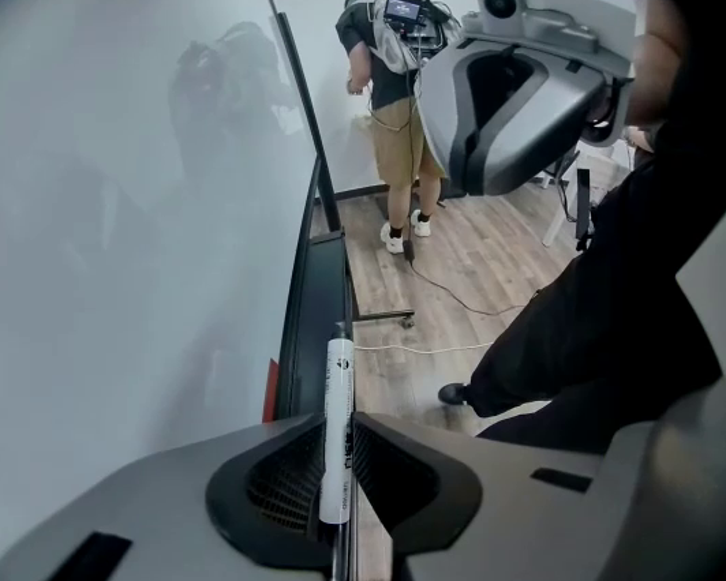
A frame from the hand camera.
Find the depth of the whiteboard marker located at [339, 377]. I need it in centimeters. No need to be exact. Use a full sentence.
The camera is separated from the whiteboard marker located at [339, 377] by 11 cm.
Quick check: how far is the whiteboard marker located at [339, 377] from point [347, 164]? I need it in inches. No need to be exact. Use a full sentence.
In the real scene, the whiteboard marker located at [339, 377] and point [347, 164] are separated by 73 in, point to point.
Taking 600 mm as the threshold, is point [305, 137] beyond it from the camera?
no
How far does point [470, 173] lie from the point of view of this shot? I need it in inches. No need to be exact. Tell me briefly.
The distance from the camera to point [470, 173] is 3 in.
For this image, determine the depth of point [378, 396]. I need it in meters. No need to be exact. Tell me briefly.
Point [378, 396] appears at a camera distance of 0.83 m.
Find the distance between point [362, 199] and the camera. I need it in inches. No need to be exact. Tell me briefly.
From the lens, point [362, 199] is about 68 in away.
